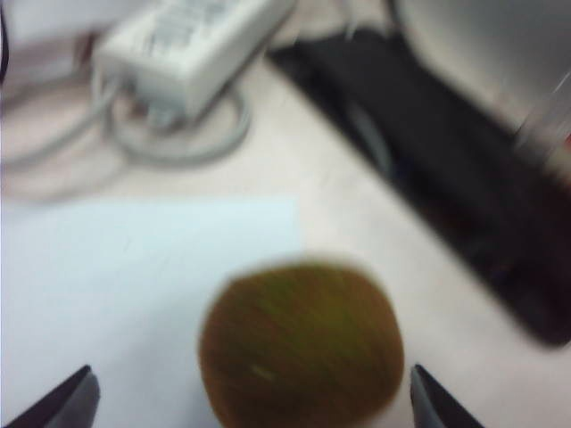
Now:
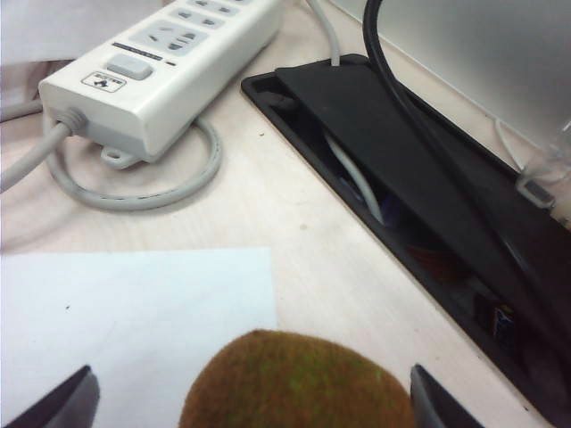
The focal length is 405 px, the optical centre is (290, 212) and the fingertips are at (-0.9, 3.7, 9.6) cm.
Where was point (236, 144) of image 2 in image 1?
[263, 108]
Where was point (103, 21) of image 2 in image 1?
out of view
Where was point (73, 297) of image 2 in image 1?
[131, 236]
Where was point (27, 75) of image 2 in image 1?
[73, 48]
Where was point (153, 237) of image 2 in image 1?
[194, 189]
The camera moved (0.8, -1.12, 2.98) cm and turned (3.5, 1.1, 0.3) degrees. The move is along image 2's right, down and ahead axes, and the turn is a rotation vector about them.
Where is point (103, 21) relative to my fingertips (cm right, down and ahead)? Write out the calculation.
Same point in image 1: out of view, so can't triangulate
Depth by eye ~ 24.8 cm
Right of the camera = (x - centre x) * depth / focal length = (103 - 290) * 24.8 / 405 = -11.5 cm
Down from the camera = (y - centre y) * depth / focal length = (21 - 212) * 24.8 / 405 = -11.7 cm
Offset = (right, down, depth) - fingertips = (-11.5, -11.7, 24.8) - (-0.9, 3.7, 9.6) = (-10.6, -15.4, 15.2) cm
Would closing now pinch that exact spot? no
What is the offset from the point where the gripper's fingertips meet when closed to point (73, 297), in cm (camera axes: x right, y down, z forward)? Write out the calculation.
Same point in image 1: (131, 236)
Lens distortion: small
Corrected for the turn = (131, 236) rotated by (-3.5, -1.1, -0.3) degrees = (121, 262)
Disparity in x = 121 - 73 = 48 px
Pixels from centre = 121 - 290 = -169 px
Depth = (focal length * move right - pixels from centre * move ahead) / disparity = (405 * 0.8 - (-169) * 2.98) / 48 = (324 - (-503.62)) / 48 = 827.62 / 48 = 17.2 cm
Right of the camera = (x - centre x) * depth / focal length = (73 - 290) * 17.2 / 405 = -9.2 cm
Down from the camera = (y - centre y) * depth / focal length = (297 - 212) * 17.2 / 405 = 3.6 cm
Offset = (right, down, depth) - fingertips = (-9.2, 3.6, 17.2) - (-0.9, 3.7, 9.6) = (-8.3, -0.1, 7.6) cm
Would closing now pinch that exact spot? no
